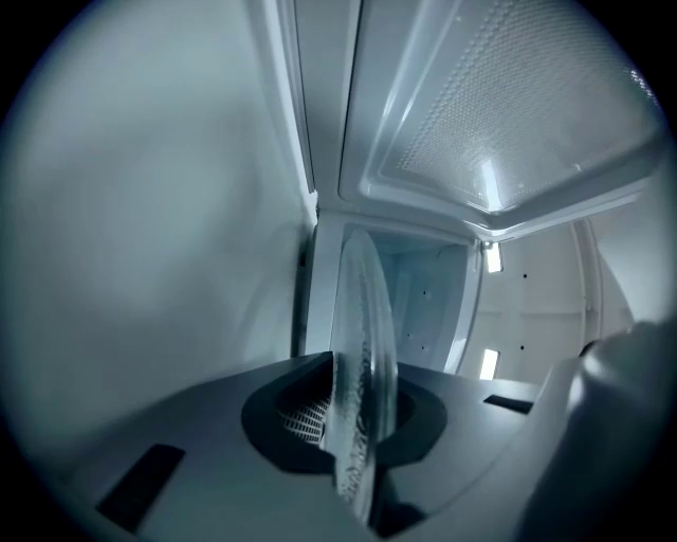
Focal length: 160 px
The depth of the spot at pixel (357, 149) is 7.8 centimeters.
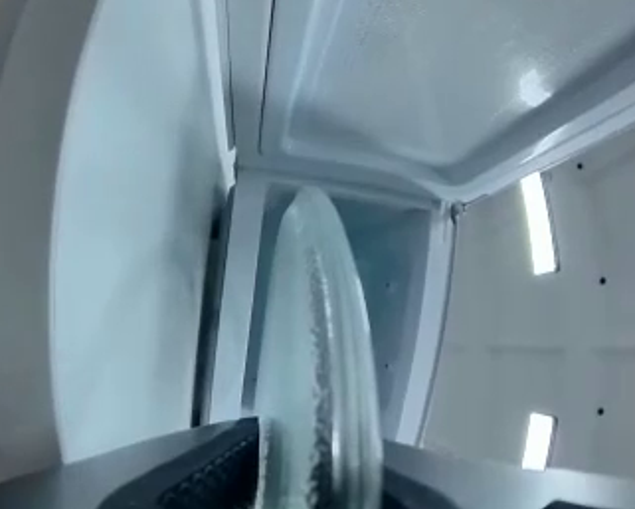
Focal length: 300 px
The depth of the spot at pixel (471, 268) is 372.8 centimeters.
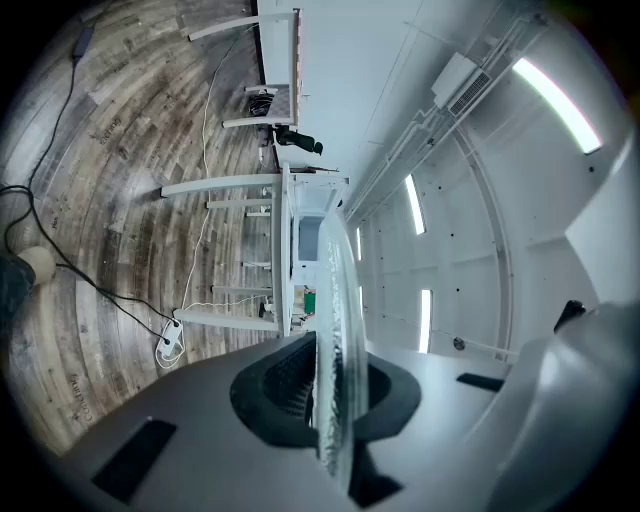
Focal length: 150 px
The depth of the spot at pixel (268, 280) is 311.6 centimeters.
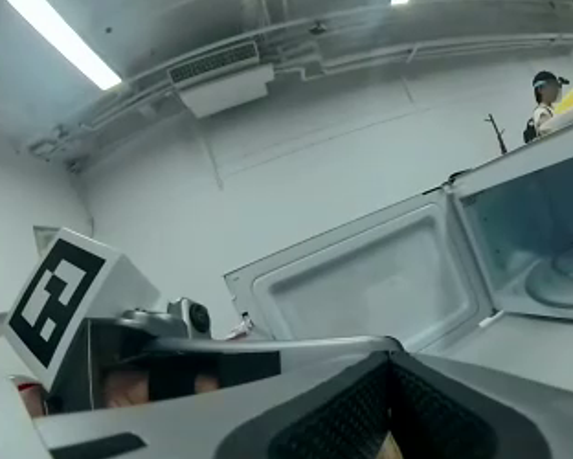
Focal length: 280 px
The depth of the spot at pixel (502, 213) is 38.6 centimeters.
